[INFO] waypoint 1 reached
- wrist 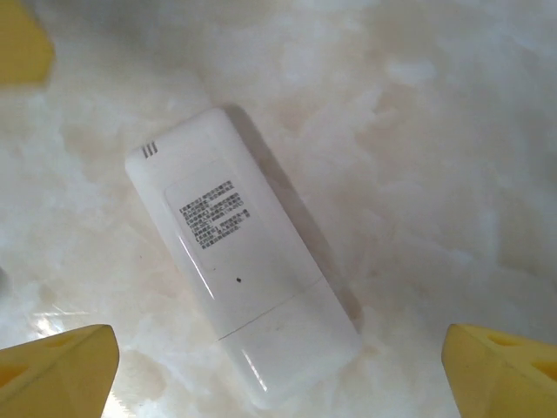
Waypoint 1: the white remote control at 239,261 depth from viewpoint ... 145mm
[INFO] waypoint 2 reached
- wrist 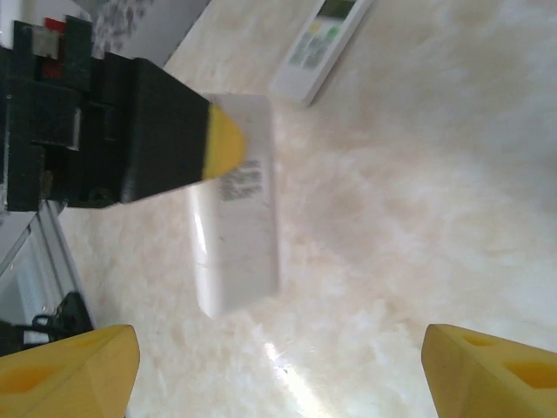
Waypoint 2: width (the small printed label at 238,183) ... 18mm
